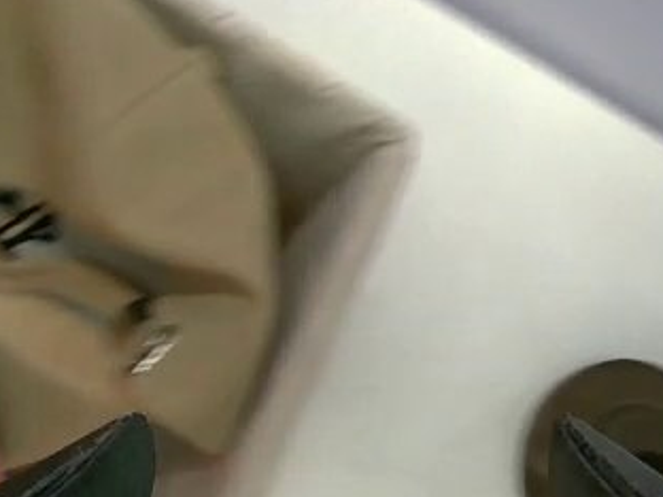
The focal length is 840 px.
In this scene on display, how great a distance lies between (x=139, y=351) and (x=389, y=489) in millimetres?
216

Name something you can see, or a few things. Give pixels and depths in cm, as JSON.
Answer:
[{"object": "tan cap", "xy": [26, 179], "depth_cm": 33.9}]

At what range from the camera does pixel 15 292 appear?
0.361 meters

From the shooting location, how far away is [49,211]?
35.2 cm

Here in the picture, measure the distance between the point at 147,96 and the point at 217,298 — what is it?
0.077m

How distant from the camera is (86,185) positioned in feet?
1.025

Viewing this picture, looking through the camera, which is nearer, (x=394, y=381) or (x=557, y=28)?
(x=394, y=381)

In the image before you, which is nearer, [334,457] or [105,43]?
[105,43]

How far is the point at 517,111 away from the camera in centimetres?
58.3

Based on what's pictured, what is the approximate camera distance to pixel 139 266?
0.331m

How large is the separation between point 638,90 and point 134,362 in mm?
435

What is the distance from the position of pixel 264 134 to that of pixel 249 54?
35mm

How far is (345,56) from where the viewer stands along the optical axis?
0.551 m

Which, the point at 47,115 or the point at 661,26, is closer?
the point at 47,115

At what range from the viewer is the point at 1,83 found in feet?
1.045

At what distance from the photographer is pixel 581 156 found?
589 millimetres

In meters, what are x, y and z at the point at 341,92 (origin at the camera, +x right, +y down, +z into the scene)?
(0.004, -0.060, 0.332)

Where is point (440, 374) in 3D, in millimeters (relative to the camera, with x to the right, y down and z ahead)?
(67, 77, 505)
